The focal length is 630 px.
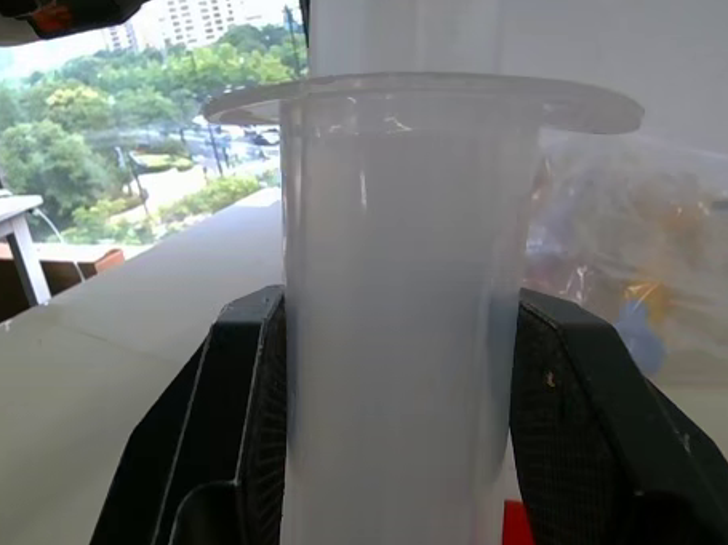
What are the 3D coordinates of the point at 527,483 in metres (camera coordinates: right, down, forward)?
(0.021, 0.027, 0.084)

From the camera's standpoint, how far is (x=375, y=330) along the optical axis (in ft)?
0.279

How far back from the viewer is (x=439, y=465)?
89 mm

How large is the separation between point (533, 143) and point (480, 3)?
0.020 meters

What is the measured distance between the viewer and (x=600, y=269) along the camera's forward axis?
1.351 feet

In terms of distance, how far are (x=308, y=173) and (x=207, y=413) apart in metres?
0.036

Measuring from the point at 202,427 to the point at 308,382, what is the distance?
2.6 cm

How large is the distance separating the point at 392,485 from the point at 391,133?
48mm

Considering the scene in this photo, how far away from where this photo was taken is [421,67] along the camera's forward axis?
87 mm

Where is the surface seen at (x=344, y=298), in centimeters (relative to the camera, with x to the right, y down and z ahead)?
(-0.3, 0.3, 8.6)

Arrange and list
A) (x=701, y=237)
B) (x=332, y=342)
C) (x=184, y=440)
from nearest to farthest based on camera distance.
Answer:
(x=184, y=440) → (x=332, y=342) → (x=701, y=237)

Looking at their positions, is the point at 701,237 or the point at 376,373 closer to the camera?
the point at 376,373

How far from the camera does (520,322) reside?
0.089 metres

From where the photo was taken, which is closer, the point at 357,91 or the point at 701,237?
the point at 357,91

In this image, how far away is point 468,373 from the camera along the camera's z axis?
0.087m

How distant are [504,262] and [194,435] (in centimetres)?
4.6

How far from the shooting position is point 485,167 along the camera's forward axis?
83 mm

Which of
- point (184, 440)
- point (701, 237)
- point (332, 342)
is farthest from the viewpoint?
point (701, 237)

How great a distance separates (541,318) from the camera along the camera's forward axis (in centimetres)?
8.4

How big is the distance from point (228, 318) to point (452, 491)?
4.0 cm

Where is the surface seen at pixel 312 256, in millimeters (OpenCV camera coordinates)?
(-7, -2, 88)

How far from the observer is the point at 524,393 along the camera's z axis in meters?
0.087

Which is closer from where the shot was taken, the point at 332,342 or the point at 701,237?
the point at 332,342
